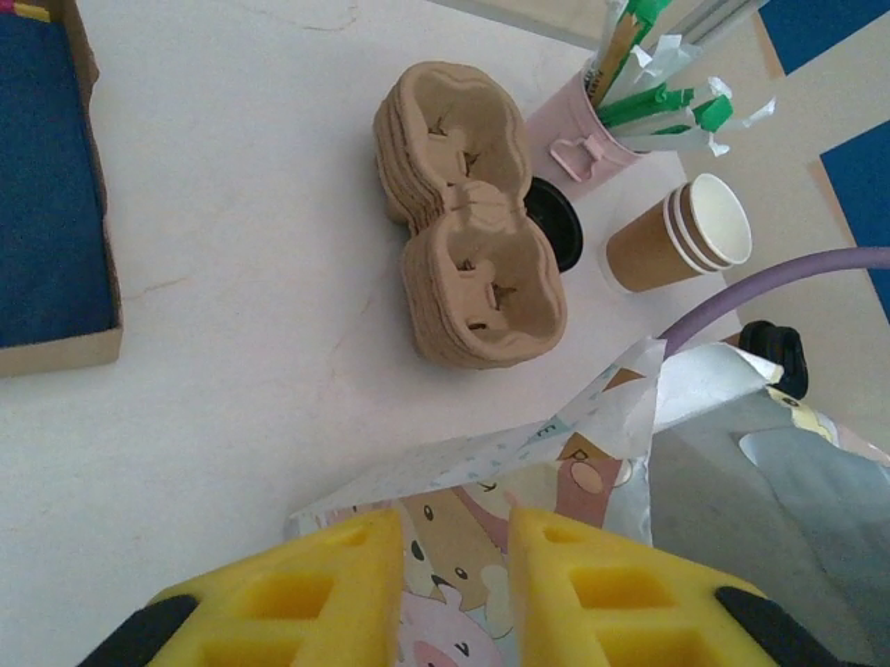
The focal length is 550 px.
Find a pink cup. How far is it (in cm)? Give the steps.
Location: (576, 153)
Endpoints: (545, 105), (601, 184)
Span in the image = √((601 - 545)² + (184 - 105)²) = 97 px
True span ≈ 8.3 cm
Depth = focal length × true span / span in the image = 550 × 8.3 / 97 = 47.1 cm
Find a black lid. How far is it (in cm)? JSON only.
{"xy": [548, 207], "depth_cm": 48.8}
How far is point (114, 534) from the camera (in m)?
0.275
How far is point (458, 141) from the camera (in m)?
0.426
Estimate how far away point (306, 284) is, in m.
0.375
